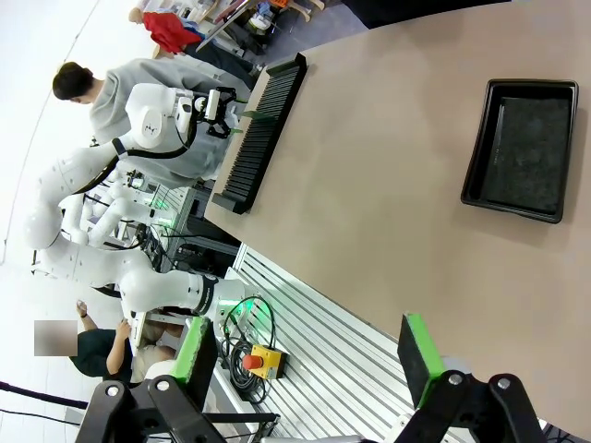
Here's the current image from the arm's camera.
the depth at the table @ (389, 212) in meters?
0.51 metres.

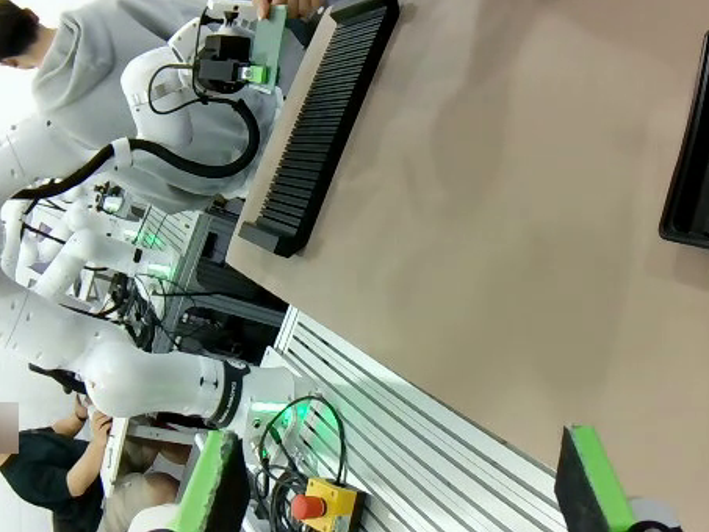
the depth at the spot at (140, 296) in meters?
2.11 metres.

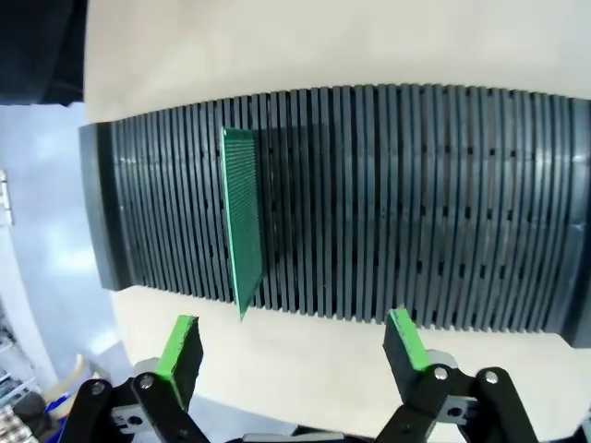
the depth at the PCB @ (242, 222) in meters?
0.22 metres.

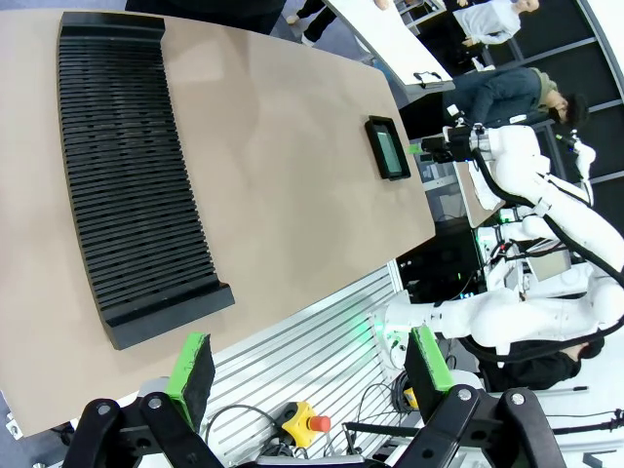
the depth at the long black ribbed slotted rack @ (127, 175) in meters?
0.42 metres.

